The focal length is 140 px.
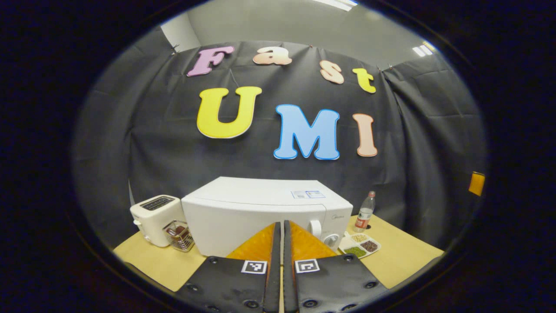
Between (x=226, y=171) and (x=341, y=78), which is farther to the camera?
(x=341, y=78)

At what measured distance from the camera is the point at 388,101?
0.809 m

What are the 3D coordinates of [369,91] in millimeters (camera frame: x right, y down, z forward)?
(720, -613, 808)

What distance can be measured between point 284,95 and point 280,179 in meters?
0.520

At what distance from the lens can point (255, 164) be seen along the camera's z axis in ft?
2.219

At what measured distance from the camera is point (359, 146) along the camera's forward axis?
751mm

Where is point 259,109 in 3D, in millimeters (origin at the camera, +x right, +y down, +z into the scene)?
(-98, -292, 683)

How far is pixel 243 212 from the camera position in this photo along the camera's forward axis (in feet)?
0.915

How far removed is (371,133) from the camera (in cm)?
76.9

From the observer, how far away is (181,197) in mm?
610

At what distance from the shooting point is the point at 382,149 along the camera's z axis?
0.766m

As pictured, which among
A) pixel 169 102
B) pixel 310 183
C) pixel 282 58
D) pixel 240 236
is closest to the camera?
pixel 240 236

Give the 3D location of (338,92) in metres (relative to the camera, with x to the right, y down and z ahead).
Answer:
(0.393, -0.499, 0.761)

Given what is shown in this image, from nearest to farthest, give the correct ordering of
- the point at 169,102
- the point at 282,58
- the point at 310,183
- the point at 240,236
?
the point at 240,236 → the point at 310,183 → the point at 169,102 → the point at 282,58

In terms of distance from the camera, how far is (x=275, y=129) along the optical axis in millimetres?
691

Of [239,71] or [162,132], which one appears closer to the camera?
[162,132]

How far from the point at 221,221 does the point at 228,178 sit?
0.931 feet

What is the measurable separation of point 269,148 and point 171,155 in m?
0.541

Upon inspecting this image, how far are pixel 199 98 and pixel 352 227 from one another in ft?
3.664

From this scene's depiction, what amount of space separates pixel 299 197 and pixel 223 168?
1.445 feet

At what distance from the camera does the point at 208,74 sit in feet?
2.124

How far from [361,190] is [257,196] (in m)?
0.688

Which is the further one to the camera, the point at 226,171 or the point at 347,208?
the point at 226,171
